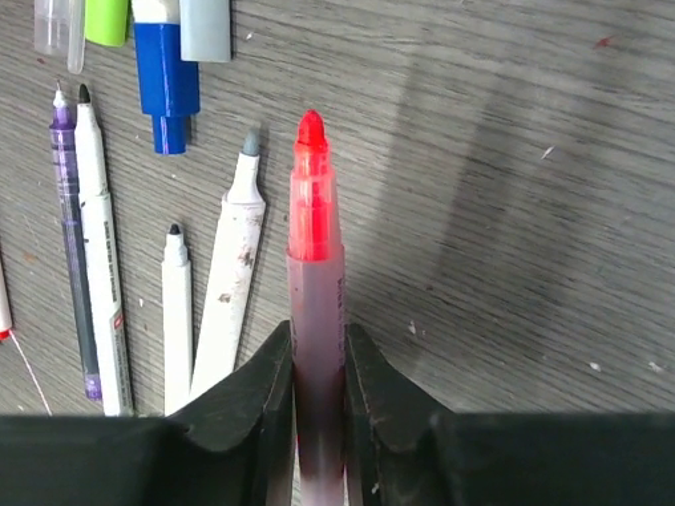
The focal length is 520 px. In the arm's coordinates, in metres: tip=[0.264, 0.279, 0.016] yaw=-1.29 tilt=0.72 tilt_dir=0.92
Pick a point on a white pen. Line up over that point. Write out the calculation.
White pen: pixel (242, 218)
Spot straight below the gripper: (329, 327)
Gap right in the picture ≈ -0.021 m
Gap up in the picture ≈ 0.032 m
Picture right, in the arm's axes = (cos(yaw), sin(yaw)) = (cos(-1.29), sin(-1.29)) = (0.277, -0.961)
Picture up, in the arm's axes = (-sin(yaw), cos(yaw)) = (0.961, 0.277)
Move = gap right · picture right + gap up · picture up = -0.021 · (0.277, -0.961) + 0.032 · (0.961, 0.277) = (0.025, 0.029) m
Goal = tip + move = (0.264, 0.279) + (0.025, 0.029) = (0.289, 0.308) m
Distance to move = √(0.025² + 0.029²) = 0.038 m
Lined up already (within 0.02 m)? 0.038 ≥ 0.02, so no
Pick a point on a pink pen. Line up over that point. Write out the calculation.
Pink pen: pixel (315, 249)
Spot straight below the gripper: (329, 327)
Gap right in the picture ≈ 0.020 m (measured parallel to the ground, though from here the point appears left of the landing spot)
Gap up in the picture ≈ 0.037 m
Picture right, in the arm's axes = (cos(yaw), sin(yaw)) = (cos(-1.29), sin(-1.29)) = (0.277, -0.961)
Picture up, in the arm's axes = (-sin(yaw), cos(yaw)) = (0.961, 0.277)
Move = gap right · picture right + gap up · picture up = 0.020 · (0.277, -0.961) + 0.037 · (0.961, 0.277) = (0.041, -0.009) m
Goal = tip + move = (0.264, 0.279) + (0.041, -0.009) = (0.305, 0.270) m
Distance to move = √(0.041² + (-0.009)²) = 0.042 m
Lined up already (within 0.02 m)? 0.042 ≥ 0.02, so no
